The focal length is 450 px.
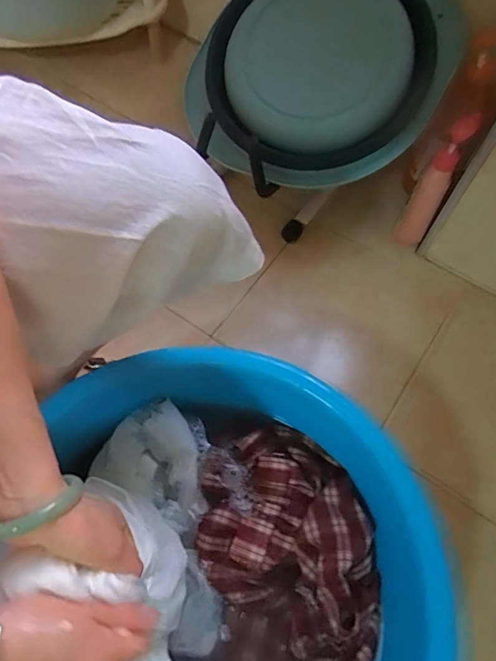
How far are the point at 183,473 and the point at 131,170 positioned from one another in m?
0.38

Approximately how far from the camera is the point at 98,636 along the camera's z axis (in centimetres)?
31.7

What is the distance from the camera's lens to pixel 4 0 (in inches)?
30.70

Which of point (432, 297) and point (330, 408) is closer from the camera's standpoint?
point (330, 408)

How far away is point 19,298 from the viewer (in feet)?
1.10

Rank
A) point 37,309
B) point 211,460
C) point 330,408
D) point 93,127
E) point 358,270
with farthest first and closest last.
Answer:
point 358,270 > point 211,460 > point 330,408 > point 37,309 > point 93,127

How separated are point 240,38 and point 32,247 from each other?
60.4 centimetres

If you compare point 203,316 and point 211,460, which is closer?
point 211,460

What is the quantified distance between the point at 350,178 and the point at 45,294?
1.648 ft

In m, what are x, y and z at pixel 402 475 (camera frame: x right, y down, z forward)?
(0.167, 0.157, 0.482)

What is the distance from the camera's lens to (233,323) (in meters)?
0.75

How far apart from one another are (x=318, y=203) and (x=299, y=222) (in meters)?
0.06

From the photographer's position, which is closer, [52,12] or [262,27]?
[262,27]

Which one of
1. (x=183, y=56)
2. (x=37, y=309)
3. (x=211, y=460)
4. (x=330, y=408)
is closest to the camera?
(x=37, y=309)

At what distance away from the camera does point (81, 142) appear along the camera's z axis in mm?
306

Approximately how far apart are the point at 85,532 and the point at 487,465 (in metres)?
0.57

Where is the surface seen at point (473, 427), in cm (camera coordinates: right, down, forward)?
(34.6, 14.8, 68.1)

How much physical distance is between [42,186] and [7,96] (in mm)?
80

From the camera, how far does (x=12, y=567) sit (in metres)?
0.33

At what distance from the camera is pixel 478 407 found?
0.69m

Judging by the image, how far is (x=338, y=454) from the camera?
1.789ft

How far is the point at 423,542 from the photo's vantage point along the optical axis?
46.6 cm

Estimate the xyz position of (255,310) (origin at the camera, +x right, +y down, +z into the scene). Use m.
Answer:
(0.013, -0.033, 0.754)
